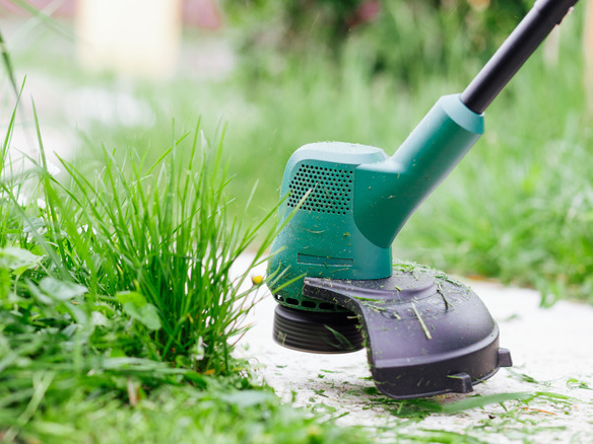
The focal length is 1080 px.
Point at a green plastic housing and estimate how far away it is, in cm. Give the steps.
Location: (359, 202)
Edges: (270, 285), (467, 108)
Size in the image = √((467 − 270)² + (285 − 108)²) = 265 px
True size ≈ 24.4 cm
Distance = focal length × true size ÷ size in the image = 1080 × 24.4 ÷ 265 = 99.4 cm
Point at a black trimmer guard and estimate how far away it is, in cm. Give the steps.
Location: (419, 331)
Edges: (306, 279), (509, 366)
Size in the image = √((509 − 306)² + (366 − 279)²) = 221 px
True size ≈ 19.4 cm
Distance = focal length × true size ÷ size in the image = 1080 × 19.4 ÷ 221 = 94.8 cm
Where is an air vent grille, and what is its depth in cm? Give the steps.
Location: (322, 190)
Edges: (289, 188), (350, 192)
Size in the image = √((350 − 289)² + (192 − 188)²) = 61 px
True size ≈ 5.6 cm
Distance = focal length × true size ÷ size in the image = 1080 × 5.6 ÷ 61 = 99.1 cm
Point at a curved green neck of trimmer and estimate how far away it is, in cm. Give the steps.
Location: (412, 169)
Edges: (359, 228), (467, 108)
Size in the image = √((467 − 359)² + (228 − 108)²) = 161 px
True size ≈ 14.6 cm
Distance = focal length × true size ÷ size in the image = 1080 × 14.6 ÷ 161 = 97.9 cm
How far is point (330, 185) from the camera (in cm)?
99.3
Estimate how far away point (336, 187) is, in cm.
99.2
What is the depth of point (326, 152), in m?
1.00
